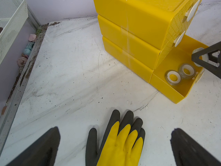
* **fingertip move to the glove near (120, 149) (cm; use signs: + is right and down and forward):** +1, +19, +10
